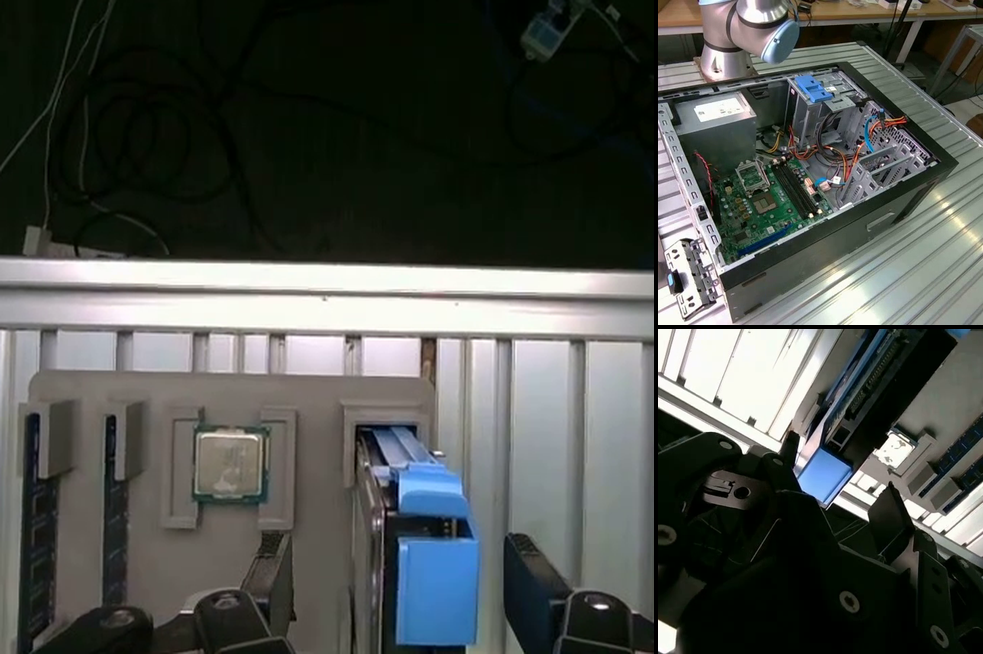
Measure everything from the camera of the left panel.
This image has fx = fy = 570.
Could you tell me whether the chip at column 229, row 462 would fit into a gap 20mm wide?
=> No
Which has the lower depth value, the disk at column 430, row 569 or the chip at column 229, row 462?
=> The disk
